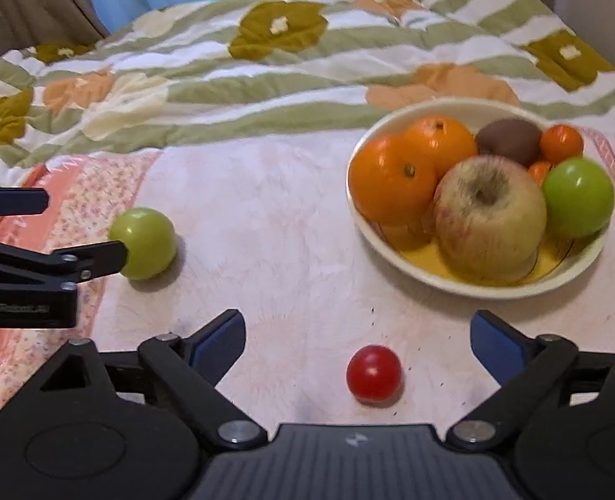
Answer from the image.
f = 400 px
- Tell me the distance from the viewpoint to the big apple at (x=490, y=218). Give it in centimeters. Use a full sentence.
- The distance from the camera to the big apple at (x=490, y=218) comes out to 20.8 cm.
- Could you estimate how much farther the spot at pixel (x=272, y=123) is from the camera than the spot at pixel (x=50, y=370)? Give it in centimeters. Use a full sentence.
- Along the viewing axis, the spot at pixel (x=272, y=123) lies beyond the spot at pixel (x=50, y=370) by 61.5 cm.
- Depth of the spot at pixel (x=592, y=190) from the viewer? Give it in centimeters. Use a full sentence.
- The range from the camera to the spot at pixel (x=592, y=190) is 20.0 cm.
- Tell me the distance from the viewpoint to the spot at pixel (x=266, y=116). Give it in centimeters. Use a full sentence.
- The estimated depth of the spot at pixel (x=266, y=116) from the camera is 70.1 cm.
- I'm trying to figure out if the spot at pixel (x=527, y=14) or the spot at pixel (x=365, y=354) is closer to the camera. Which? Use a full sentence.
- In the depth comparison of the spot at pixel (x=527, y=14) and the spot at pixel (x=365, y=354), the closer one is the spot at pixel (x=365, y=354).
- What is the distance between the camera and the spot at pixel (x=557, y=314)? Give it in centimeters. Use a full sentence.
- The spot at pixel (x=557, y=314) appears at a camera distance of 22.6 cm.
